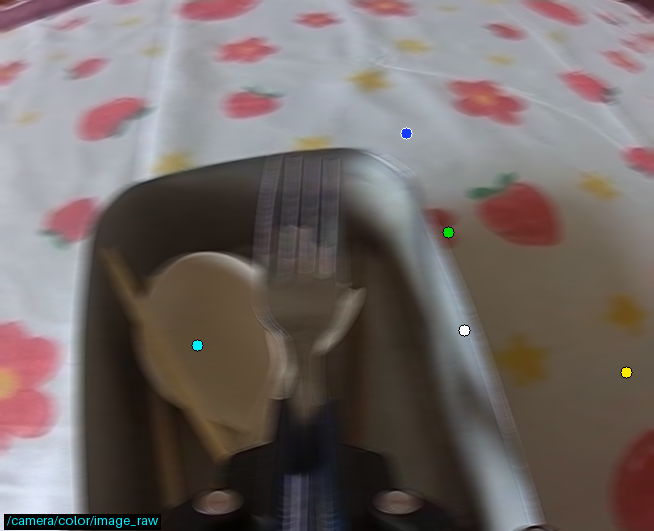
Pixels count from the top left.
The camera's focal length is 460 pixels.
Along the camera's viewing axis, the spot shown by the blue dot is 269 millimeters out.
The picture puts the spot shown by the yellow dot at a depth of 181 millimeters.
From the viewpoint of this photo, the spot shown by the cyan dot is 151 millimeters away.
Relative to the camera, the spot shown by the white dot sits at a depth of 137 millimeters.
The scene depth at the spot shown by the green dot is 225 millimeters.
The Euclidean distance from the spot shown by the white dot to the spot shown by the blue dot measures 167 millimeters.
